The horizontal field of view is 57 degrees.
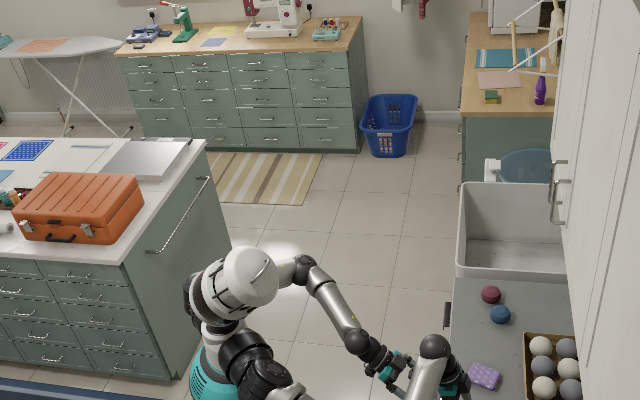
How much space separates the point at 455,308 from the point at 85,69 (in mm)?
4270

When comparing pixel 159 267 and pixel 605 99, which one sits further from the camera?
pixel 159 267

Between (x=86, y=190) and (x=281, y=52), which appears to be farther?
(x=281, y=52)

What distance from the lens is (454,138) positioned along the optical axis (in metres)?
4.572

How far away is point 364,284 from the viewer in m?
3.422

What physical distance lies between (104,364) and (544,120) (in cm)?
252.4

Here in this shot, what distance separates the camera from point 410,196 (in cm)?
404.5

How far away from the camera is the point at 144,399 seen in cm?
296.0

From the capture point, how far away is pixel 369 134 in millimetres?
4342

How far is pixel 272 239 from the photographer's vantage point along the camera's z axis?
3.860 meters

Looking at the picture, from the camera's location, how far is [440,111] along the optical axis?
4.736m

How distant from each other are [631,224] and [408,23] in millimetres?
3815

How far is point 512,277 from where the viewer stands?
218.7cm

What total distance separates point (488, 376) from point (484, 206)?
40.90 inches

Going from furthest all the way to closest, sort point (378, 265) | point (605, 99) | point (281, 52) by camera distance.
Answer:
point (281, 52), point (378, 265), point (605, 99)

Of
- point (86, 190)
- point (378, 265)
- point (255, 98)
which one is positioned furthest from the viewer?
point (255, 98)

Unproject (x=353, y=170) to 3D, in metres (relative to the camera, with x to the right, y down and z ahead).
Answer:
(0.247, -0.218, 4.391)

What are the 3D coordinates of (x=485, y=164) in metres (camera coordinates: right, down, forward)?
(0.821, -0.176, 2.953)

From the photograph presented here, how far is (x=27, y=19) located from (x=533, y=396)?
507.8cm

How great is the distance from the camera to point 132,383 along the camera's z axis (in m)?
3.058

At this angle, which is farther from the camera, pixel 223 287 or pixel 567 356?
pixel 567 356

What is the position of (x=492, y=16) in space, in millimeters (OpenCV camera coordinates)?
(1079, -1148, 3723)

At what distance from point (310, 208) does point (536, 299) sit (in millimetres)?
2201
